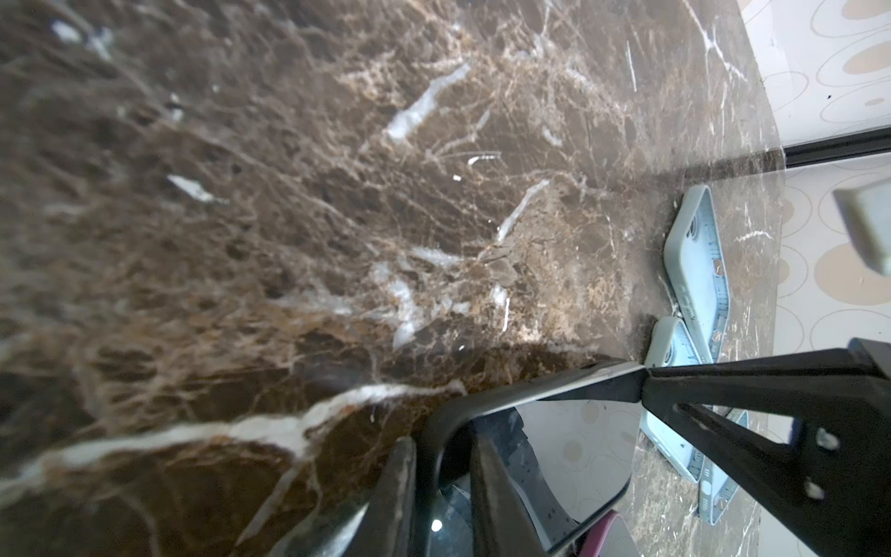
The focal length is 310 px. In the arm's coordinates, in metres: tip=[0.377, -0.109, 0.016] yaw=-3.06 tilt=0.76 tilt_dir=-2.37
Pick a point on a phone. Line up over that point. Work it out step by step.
Phone: pixel (561, 426)
Where the gripper would land: (438, 458)
Error right in the picture ≈ 0.064 m
Error up in the picture ≈ -0.007 m (measured in the arm's xy plane; from this camera angle, the point appears above the landing spot)
Picture right, in the arm's axes = (cos(yaw), sin(yaw)) = (cos(-3.06), sin(-3.06)) = (-0.997, -0.082)
Picture up, in the arm's axes = (-sin(yaw), cos(yaw)) = (0.082, -0.997)
Move = error right × picture right + error up × picture up = 0.064 × (-0.997, -0.082) + (-0.007) × (0.082, -0.997) = (-0.064, 0.002) m
New position = tip + move = (0.377, -0.109) + (-0.064, 0.002) = (0.313, -0.107) m
Distance to move = √((-0.064)² + 0.002²) = 0.064 m
Lined up before the move (within 0.02 m)? 0.064 ≥ 0.02, so no
